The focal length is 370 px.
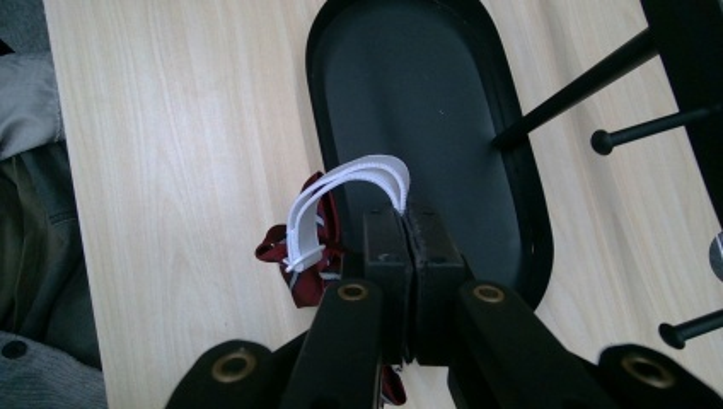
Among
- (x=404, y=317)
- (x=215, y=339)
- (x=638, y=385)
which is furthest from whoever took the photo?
(x=215, y=339)

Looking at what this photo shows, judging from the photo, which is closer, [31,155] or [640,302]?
[640,302]

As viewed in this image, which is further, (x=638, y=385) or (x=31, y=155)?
(x=31, y=155)

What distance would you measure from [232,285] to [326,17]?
0.23 meters

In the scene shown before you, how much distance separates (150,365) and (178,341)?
1.02 inches

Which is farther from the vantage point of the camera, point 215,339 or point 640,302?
point 640,302

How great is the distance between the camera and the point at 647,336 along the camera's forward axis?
301 millimetres

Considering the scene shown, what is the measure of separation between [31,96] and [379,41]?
1.142 ft

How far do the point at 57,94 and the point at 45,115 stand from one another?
0.02m

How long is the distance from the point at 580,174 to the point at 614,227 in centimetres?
5.2

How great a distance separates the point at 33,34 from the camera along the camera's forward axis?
424mm

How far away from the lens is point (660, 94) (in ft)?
1.06

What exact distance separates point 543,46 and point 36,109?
483 mm

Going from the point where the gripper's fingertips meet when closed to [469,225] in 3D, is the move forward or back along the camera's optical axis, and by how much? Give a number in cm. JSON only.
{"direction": "forward", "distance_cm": 18.8}

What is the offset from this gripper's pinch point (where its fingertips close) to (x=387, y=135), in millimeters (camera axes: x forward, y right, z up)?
(193, 13, 63)

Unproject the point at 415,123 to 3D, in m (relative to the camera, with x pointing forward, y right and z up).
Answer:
(0.307, 0.045, 0.067)

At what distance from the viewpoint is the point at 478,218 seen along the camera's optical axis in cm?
30.2

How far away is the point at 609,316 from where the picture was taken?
0.988 feet

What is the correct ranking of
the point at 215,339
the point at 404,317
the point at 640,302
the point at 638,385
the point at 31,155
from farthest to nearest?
the point at 31,155 > the point at 640,302 > the point at 215,339 > the point at 404,317 > the point at 638,385

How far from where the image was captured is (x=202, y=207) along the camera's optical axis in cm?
29.4

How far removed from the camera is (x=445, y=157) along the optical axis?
1.001 ft

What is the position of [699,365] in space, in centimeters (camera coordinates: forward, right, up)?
(30.1, 27.6, -13.2)

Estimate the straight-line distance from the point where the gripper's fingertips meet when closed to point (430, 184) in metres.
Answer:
0.20

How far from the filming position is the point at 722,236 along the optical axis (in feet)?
1.02

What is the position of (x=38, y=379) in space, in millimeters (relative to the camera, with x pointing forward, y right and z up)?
(347, -303, -165)

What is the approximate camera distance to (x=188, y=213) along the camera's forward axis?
293mm

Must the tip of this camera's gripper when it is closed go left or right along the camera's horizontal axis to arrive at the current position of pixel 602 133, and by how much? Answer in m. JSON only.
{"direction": "right", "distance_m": 0.073}
